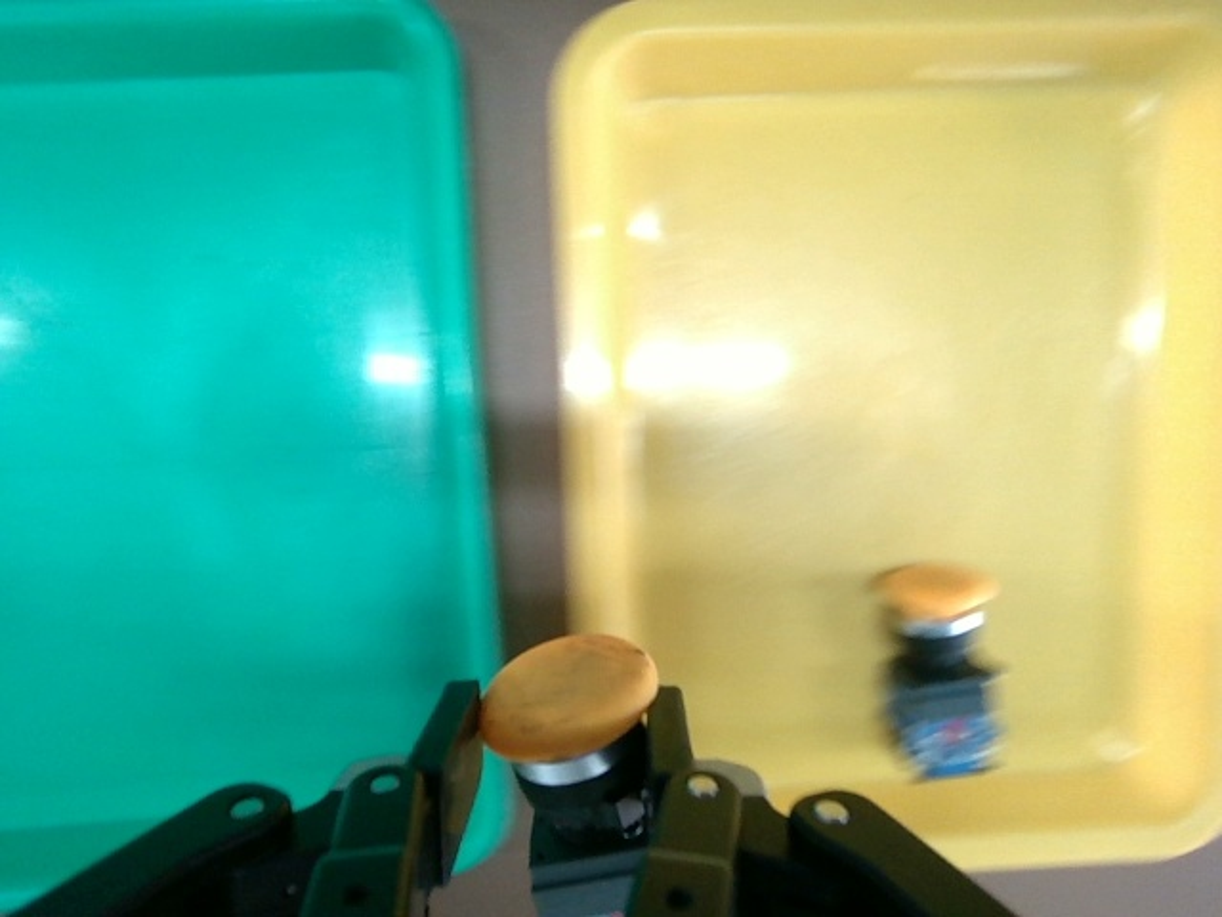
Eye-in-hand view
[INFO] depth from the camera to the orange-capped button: 15.0 centimeters
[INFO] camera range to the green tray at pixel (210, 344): 28.9 centimeters
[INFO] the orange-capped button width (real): 3.8 centimeters
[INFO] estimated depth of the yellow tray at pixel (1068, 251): 29.6 centimeters
